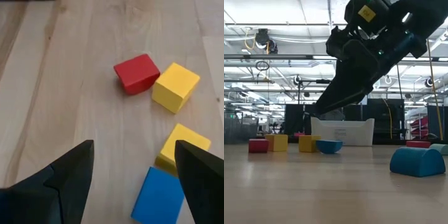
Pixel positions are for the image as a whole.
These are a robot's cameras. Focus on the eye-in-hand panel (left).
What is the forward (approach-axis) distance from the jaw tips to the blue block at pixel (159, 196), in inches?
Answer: 0.7 inches
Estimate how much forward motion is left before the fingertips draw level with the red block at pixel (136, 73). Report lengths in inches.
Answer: 4.0 inches
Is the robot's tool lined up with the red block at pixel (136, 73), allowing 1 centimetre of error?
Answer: No
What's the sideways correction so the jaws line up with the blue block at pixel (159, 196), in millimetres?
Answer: Right by 21 millimetres
